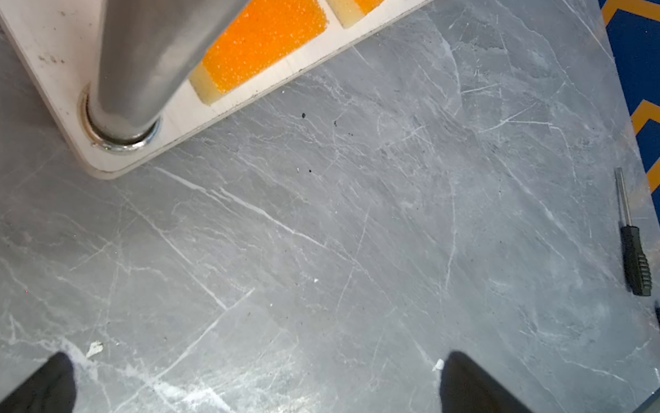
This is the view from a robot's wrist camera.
point 315,1 distance from viewpoint = 174 mm
more distant of point 88,388 / point 464,230 = point 464,230
point 593,184-point 433,66 closer to camera = point 433,66
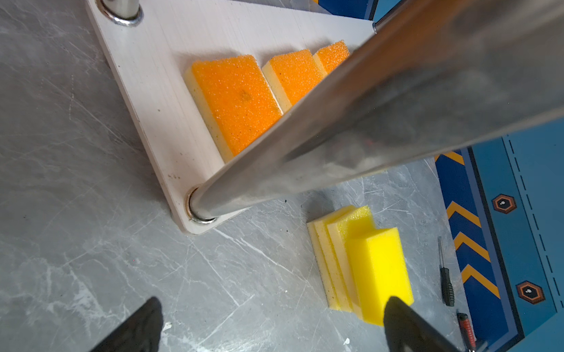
point 35,259 distance from viewpoint = 165 mm
more distant of point 136,293 / point 439,289 = point 439,289
point 458,276-point 145,335 closer to camera = point 145,335
